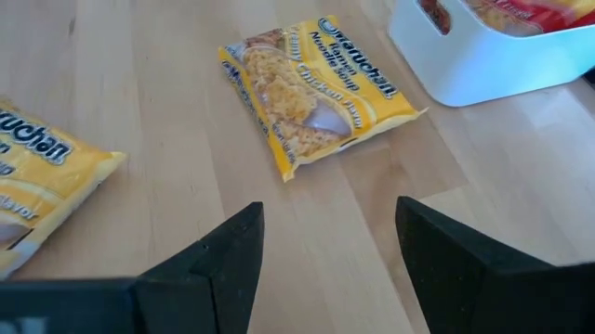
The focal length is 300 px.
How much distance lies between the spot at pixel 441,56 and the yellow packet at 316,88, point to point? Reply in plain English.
I get 114 millimeters.
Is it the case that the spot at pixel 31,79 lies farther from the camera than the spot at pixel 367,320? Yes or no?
yes
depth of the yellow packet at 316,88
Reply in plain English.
Close to 222 millimeters.
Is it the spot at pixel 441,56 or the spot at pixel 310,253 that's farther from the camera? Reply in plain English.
It would be the spot at pixel 441,56.
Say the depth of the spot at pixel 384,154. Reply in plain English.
240 millimeters, roughly.
